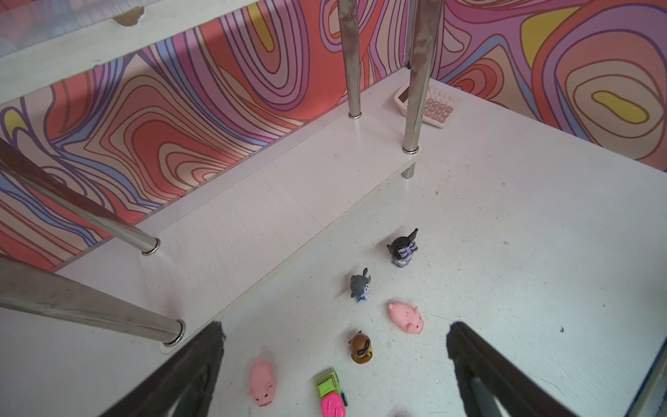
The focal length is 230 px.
Relative to the pig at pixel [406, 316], is a leftward gripper move in the camera view a move toward or away from it? Return JSON.

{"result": "away from"}

Suppose the pig were carried across to the other side of the gripper. Would the gripper then be to the right of it, as the camera sees it? Return JSON.

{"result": "yes"}

